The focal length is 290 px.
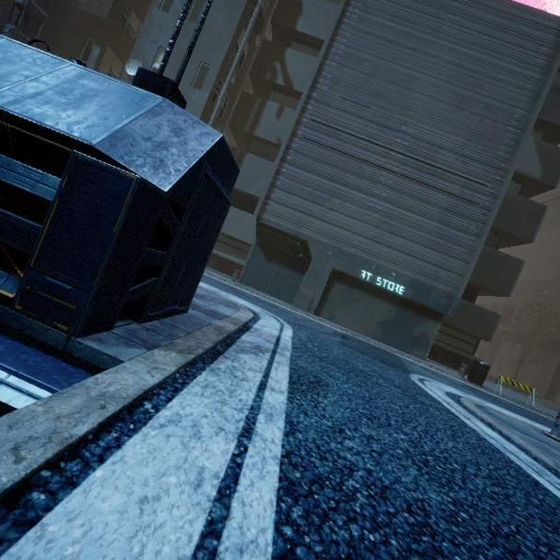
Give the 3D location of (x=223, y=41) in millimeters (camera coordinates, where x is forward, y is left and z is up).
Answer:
(14540, 2786, 11668)

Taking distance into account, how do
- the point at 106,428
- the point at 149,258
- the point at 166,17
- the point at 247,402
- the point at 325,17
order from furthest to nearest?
the point at 325,17 > the point at 166,17 > the point at 149,258 > the point at 247,402 > the point at 106,428

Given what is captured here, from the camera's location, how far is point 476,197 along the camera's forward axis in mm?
12235

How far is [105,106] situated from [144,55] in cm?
1662

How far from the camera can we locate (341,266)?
12.5 meters

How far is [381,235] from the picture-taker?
12.4 m

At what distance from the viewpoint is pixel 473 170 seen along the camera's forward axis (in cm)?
1227

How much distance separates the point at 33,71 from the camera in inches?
98.1

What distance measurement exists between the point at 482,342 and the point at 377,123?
37.6 metres

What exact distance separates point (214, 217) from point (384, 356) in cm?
672

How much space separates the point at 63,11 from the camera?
1664cm

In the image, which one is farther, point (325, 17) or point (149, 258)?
point (325, 17)

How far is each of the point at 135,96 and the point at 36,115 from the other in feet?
2.52

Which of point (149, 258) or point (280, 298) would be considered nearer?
point (149, 258)

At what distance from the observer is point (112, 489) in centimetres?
103

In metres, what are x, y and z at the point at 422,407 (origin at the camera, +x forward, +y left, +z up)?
(4.09, -1.99, -1.79)

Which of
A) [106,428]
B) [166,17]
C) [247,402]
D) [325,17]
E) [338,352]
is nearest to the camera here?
[106,428]

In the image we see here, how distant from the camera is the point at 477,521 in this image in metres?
1.75

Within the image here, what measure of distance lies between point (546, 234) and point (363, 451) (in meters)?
46.4

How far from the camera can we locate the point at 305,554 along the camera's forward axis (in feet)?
3.47

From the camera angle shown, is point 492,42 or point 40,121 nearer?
point 40,121

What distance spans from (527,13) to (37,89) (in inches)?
724

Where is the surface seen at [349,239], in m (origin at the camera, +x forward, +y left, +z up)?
(12.49, -2.96, 1.71)
